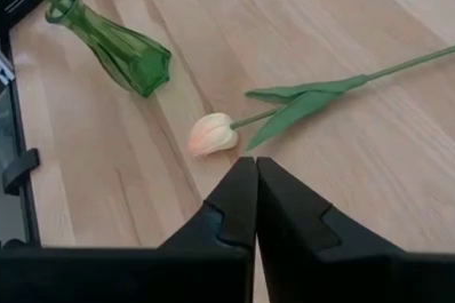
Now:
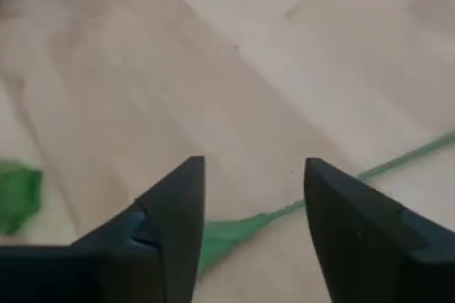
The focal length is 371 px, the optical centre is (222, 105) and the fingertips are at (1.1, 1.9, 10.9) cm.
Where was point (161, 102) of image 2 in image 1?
[275, 1]
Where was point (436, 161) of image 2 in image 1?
out of view
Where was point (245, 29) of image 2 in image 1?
out of view
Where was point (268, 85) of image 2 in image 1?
out of view
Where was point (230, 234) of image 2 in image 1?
[332, 88]
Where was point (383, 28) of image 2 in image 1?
out of view
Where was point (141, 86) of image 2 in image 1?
out of view
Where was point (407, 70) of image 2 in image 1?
out of view
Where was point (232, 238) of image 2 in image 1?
[335, 90]
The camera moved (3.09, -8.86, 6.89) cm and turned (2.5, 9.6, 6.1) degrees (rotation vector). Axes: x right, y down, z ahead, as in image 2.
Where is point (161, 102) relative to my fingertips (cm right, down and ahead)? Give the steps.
Same point in image 1: (275, 1)
Lens distortion: small
With the camera's turn undone = (275, 1) rotated by (-2.5, -9.6, -6.1) degrees = (202, 17)
Shift in y = 17 - 102 = -85 px
Pixels from centre = 17 - 105 = -88 px
Depth = (focal length * move down - pixels from centre * move ahead) / shift = (371 * (-8.86) - (-88) * 6.89) / (-85) = (-3287.06 - (-606.32)) / (-85) = -2680.74 / (-85) = 31.5 cm
Right of the camera = (x - centre x) * depth / focal length = (161 - 222) * 31.5 / 371 = -5.2 cm
Down from the camera = (y - centre y) * depth / focal length = (102 - 105) * 31.5 / 371 = -0.3 cm
Offset = (right, down, depth) - fingertips = (-5.2, -0.3, 31.5) - (1.1, 1.9, 10.9) = (-6.3, -2.2, 20.6) cm
Between the fingers? no
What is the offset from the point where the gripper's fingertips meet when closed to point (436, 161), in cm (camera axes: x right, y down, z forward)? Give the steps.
Same point in image 1: out of view, so can't triangulate
Depth by eye ≈ 22.8 cm
Right of the camera ≈ 13.3 cm
Down from the camera ≈ 3.5 cm
Offset = (right, down, depth) - fingertips = (13.3, 3.5, 22.8) - (1.1, 1.9, 10.9) = (12.2, 1.6, 11.9) cm
Between the fingers? no
